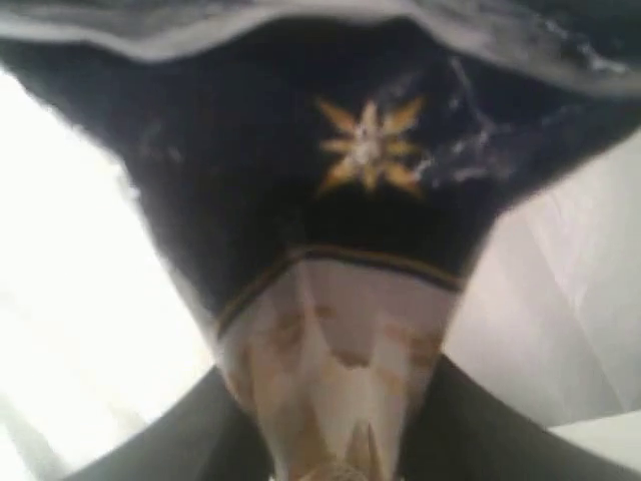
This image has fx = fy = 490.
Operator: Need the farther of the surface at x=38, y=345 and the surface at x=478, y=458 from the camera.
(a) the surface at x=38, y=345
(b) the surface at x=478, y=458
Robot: a
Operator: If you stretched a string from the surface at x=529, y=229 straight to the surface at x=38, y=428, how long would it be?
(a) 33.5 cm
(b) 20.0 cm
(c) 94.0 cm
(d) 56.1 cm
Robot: c
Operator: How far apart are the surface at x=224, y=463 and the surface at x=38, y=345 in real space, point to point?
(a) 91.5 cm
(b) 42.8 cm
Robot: a
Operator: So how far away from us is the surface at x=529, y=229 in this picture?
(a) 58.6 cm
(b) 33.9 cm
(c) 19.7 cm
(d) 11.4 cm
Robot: a
